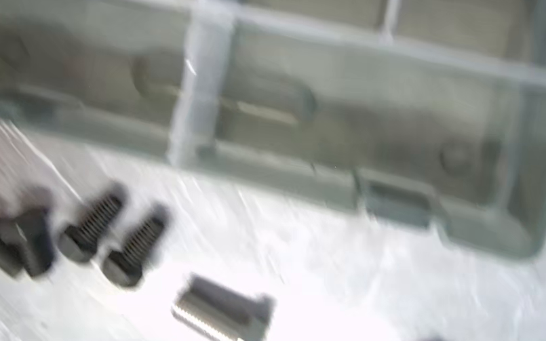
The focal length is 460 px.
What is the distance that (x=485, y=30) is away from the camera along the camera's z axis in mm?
207

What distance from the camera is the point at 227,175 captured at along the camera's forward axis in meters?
0.198

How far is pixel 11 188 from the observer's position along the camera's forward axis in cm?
26.8

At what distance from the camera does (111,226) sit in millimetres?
255

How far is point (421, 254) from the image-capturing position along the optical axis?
0.761ft

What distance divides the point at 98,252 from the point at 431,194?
18.2 centimetres

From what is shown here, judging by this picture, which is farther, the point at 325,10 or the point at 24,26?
the point at 24,26

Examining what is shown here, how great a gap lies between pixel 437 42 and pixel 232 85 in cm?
10.3

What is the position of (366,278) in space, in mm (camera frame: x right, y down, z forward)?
(49, 51, 239)

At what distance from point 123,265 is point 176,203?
3.9 centimetres

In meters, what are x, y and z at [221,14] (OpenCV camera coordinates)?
(-0.020, -0.057, 0.174)

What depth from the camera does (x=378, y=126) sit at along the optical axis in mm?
223

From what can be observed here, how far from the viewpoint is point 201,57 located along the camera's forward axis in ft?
0.619

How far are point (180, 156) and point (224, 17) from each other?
5.7cm

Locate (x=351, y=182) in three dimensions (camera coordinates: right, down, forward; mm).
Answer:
(38, 5, 222)

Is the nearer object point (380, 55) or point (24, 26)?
point (380, 55)

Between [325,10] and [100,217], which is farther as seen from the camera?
[100,217]

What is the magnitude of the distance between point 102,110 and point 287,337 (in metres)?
0.151

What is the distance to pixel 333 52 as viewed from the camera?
220 mm

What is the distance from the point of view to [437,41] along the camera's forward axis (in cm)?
21.1

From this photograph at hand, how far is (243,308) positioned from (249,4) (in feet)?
0.492
